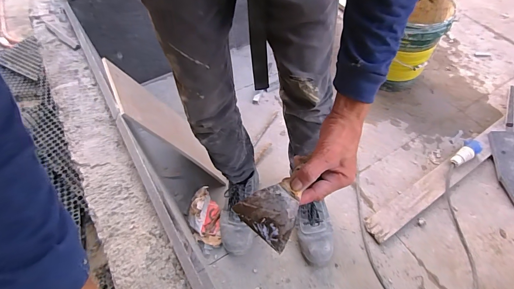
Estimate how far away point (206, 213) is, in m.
0.882
